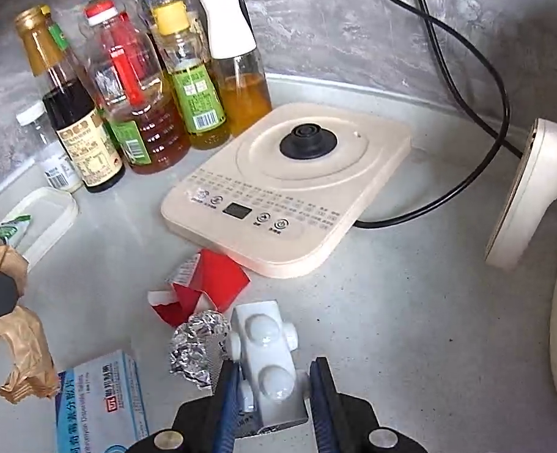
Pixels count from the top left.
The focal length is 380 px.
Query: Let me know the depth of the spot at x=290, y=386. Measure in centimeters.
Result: The depth is 10.0 centimeters.
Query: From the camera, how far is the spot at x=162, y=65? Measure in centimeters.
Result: Looks like 39.9 centimeters.
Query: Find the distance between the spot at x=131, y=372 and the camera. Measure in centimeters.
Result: Roughly 23.4 centimeters.
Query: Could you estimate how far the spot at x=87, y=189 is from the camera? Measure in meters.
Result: About 0.447 meters from the camera.
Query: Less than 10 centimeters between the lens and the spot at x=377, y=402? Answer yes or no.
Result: No.
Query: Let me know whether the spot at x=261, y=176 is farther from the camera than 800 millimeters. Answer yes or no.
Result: No.
